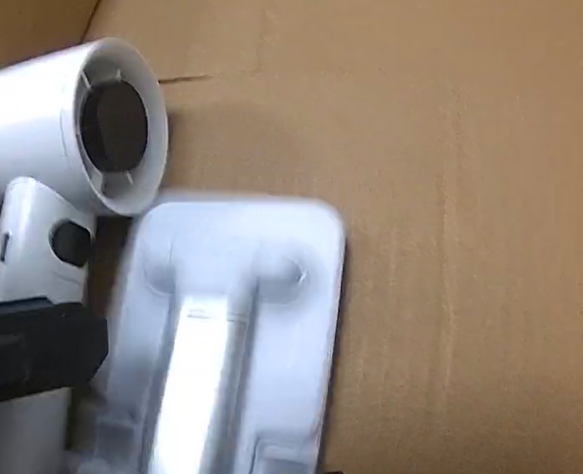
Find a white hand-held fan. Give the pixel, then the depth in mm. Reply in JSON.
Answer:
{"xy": [40, 119], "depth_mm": 127}

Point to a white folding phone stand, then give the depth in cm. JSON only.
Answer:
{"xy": [224, 337], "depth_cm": 13.2}

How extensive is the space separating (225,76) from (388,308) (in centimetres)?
10.5

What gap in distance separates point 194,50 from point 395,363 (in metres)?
0.140

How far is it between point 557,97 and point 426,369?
0.119 m

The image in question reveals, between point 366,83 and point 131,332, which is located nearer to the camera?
point 131,332

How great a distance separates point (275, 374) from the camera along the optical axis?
13.4cm

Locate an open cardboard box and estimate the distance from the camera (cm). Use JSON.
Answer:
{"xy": [467, 186], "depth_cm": 16.4}

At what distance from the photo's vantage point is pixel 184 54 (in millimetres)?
196

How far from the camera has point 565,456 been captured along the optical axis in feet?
0.415

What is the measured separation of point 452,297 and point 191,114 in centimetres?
11.0

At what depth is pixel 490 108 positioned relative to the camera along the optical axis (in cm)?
17.6

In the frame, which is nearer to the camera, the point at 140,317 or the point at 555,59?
the point at 140,317

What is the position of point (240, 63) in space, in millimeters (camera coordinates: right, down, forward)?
(-17, -68, 193)

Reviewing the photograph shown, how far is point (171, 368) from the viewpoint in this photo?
0.127 metres

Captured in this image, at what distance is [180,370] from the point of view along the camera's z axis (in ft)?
0.416

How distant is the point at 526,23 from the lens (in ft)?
0.633

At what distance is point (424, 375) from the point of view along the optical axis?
0.463 ft

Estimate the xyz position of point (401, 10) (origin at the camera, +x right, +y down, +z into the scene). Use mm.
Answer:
(50, -96, 199)
